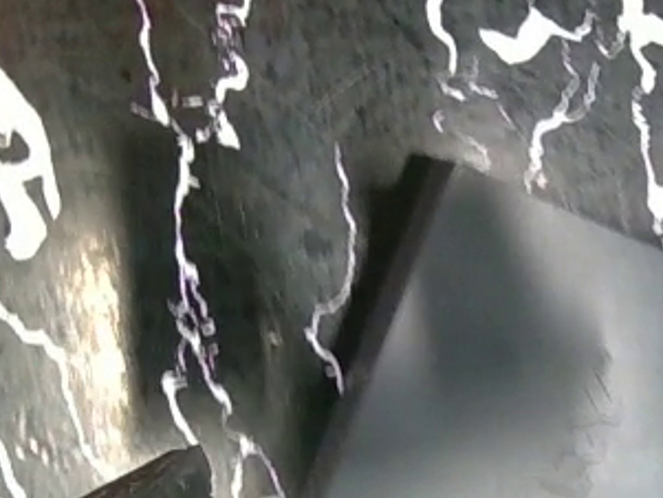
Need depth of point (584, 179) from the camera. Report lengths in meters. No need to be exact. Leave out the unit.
0.20
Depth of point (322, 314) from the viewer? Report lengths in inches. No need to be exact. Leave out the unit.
8
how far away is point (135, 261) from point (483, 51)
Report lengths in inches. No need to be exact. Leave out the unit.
3
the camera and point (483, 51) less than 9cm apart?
No
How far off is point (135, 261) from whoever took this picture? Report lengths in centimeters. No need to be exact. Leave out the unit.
19
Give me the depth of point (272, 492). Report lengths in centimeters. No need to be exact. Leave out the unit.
20
